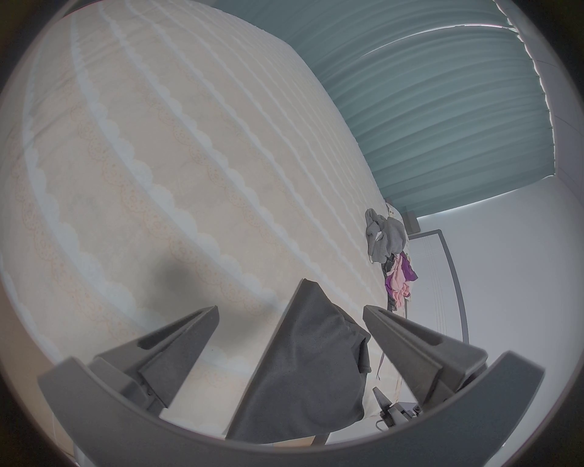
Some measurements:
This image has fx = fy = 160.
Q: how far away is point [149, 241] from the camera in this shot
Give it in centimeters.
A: About 9.3 centimeters.
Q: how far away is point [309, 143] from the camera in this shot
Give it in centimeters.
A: About 33.4 centimeters.
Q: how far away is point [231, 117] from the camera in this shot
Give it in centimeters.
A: About 17.7 centimeters.
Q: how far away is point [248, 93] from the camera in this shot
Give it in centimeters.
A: About 21.2 centimeters.
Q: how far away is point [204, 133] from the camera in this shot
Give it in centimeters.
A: About 14.4 centimeters.
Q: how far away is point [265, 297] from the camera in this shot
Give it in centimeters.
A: About 16.2 centimeters.
